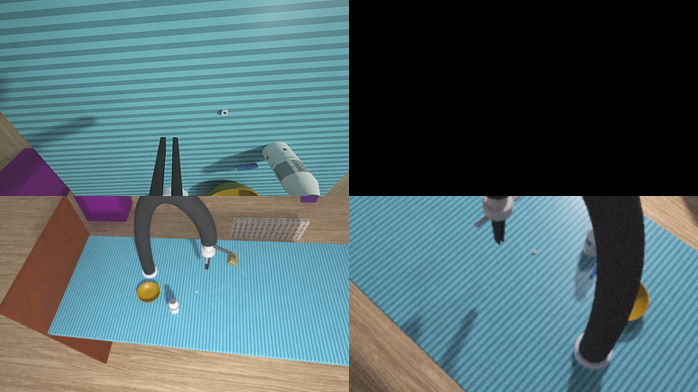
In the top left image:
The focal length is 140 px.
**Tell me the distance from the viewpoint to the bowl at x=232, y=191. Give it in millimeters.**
376

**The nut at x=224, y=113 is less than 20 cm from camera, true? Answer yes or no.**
No

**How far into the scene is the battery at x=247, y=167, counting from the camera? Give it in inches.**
12.3

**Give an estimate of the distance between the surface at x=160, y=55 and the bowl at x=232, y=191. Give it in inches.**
15.6

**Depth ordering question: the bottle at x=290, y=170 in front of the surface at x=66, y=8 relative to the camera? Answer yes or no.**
No

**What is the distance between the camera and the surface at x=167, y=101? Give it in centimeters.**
23.2

